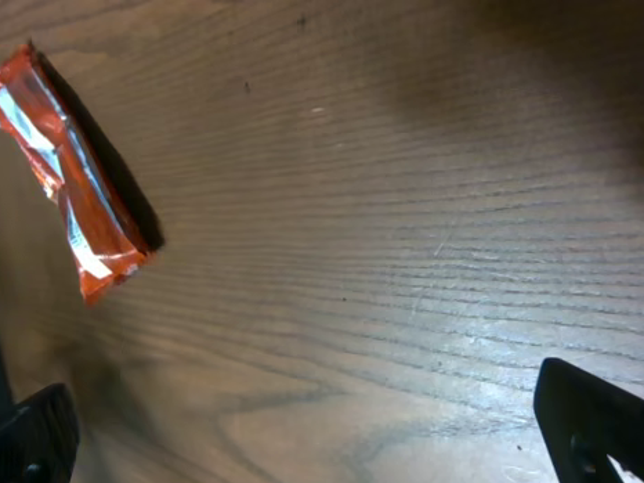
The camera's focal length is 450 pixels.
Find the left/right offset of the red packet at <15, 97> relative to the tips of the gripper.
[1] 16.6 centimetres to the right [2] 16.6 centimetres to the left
[2]

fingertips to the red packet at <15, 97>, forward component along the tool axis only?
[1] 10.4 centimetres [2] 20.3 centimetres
[2]

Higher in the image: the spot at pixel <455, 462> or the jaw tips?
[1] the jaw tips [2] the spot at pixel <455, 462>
[1]

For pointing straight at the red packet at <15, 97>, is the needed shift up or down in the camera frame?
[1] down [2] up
[2]

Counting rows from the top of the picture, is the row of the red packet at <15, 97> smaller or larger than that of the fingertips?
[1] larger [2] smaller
[2]

